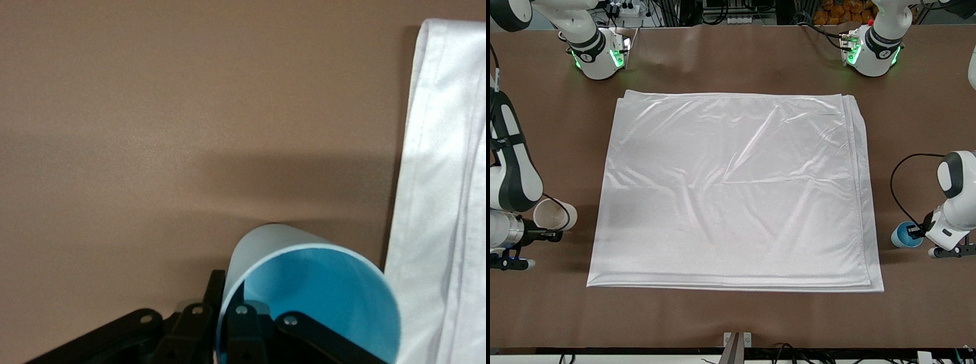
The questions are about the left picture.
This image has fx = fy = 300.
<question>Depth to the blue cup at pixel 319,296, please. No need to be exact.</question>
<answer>approx. 18 cm</answer>
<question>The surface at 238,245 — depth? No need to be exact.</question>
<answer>approx. 19 cm</answer>
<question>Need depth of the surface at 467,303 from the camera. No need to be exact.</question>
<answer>approx. 19 cm</answer>
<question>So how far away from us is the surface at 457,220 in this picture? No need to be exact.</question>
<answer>approx. 19 cm</answer>
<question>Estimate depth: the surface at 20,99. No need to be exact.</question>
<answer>approx. 19 cm</answer>
